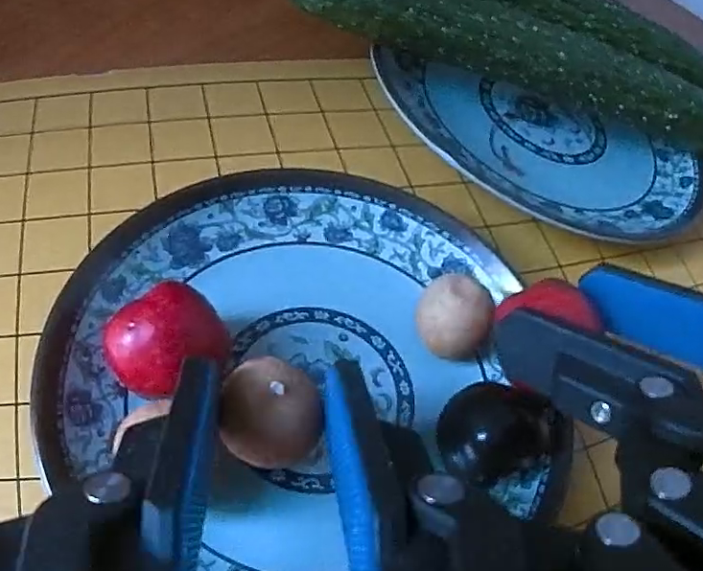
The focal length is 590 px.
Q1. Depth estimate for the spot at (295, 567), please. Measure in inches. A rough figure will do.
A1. 5 in

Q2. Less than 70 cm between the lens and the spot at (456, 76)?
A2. Yep

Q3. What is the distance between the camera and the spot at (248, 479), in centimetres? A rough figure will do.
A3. 14 cm

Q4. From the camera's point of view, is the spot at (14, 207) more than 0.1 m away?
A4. Yep

